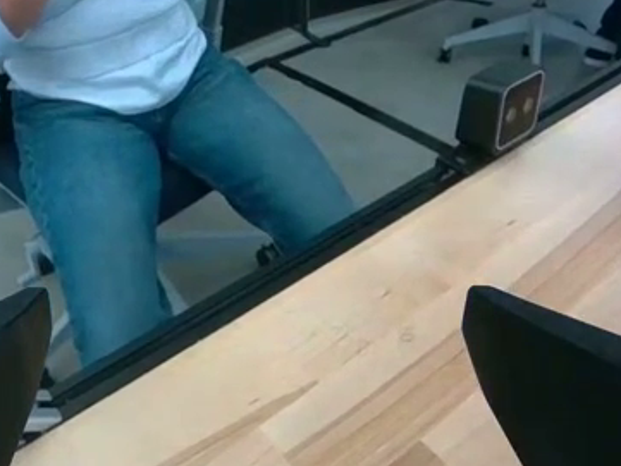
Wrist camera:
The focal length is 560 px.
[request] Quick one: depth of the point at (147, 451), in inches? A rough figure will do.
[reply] 9 inches
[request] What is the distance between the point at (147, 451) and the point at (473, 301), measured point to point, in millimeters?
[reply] 168 millimeters
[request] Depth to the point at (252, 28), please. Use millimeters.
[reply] 2331 millimeters
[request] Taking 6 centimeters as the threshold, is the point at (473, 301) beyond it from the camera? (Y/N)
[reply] Y
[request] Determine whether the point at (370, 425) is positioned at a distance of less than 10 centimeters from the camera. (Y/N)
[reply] N
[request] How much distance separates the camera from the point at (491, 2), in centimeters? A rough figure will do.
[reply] 273 centimeters
